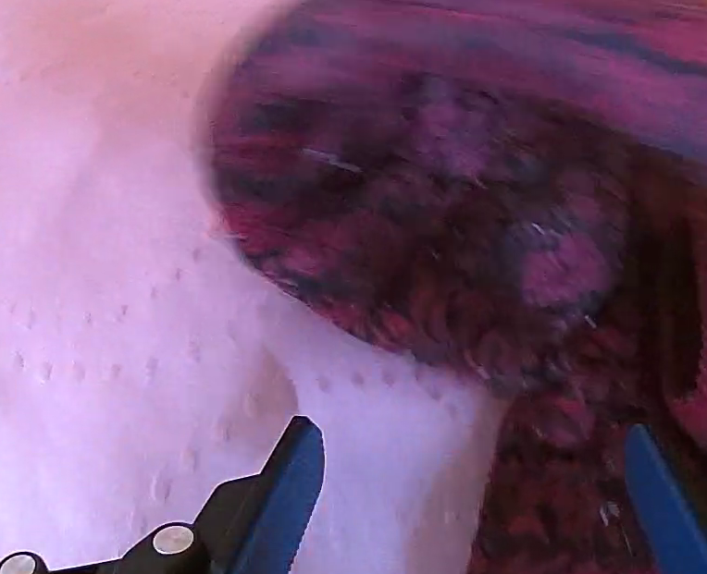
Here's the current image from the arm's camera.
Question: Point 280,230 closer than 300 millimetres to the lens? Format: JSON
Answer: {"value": true}

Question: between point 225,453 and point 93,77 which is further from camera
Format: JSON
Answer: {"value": "point 93,77"}

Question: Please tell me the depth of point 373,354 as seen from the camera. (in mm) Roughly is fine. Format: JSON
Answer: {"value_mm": 157}

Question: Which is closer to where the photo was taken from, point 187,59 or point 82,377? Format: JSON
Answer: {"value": "point 82,377"}

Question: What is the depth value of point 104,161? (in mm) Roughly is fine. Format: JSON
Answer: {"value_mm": 168}

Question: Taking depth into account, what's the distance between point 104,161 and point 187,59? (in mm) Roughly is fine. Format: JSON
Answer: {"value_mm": 59}

